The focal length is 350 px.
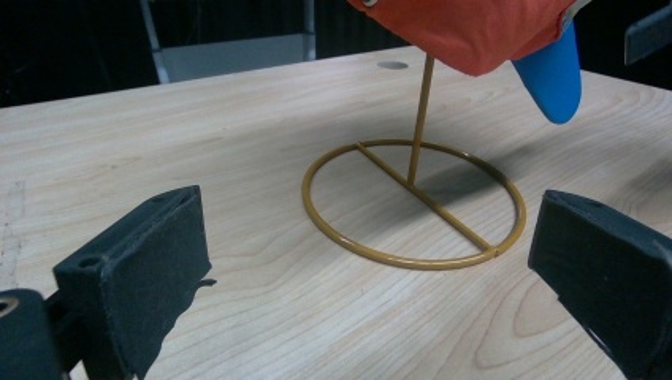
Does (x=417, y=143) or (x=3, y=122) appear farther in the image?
(x=3, y=122)

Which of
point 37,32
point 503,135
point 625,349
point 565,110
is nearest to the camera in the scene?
point 625,349

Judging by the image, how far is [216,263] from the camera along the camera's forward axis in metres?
0.197

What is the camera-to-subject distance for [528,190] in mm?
262

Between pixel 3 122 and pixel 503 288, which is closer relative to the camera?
pixel 503 288

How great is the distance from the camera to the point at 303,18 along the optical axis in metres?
1.752

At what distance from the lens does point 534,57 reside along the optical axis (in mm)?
198

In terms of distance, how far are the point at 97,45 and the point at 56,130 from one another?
4.100 feet

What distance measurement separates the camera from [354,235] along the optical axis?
0.711ft

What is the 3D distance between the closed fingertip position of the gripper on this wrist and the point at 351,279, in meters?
0.086

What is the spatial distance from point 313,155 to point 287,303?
154mm

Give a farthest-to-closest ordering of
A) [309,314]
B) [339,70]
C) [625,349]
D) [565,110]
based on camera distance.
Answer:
[339,70], [565,110], [309,314], [625,349]

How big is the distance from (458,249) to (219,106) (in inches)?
12.10

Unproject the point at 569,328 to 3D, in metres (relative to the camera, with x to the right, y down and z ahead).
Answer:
(0.113, 0.067, 0.166)

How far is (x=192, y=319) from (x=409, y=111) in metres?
0.311

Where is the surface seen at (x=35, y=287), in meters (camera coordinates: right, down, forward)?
(-0.159, 0.051, 0.180)

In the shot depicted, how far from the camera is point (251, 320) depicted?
0.167 metres

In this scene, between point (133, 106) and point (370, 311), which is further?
point (133, 106)

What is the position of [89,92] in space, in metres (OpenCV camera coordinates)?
(-1.030, -0.409, 1.425)

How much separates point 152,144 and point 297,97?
0.584 ft

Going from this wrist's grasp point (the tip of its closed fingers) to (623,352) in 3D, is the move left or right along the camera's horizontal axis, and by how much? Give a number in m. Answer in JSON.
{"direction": "right", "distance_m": 0.044}

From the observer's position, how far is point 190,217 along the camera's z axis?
87mm

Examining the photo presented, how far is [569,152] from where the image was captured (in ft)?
1.035

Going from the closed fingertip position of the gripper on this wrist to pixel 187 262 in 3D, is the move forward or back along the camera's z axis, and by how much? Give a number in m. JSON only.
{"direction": "back", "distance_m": 0.028}

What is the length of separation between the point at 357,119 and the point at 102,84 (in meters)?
1.440

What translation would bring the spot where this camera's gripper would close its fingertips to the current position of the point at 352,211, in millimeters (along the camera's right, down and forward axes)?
(2, 7, 124)

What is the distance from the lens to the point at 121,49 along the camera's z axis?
148.6 cm
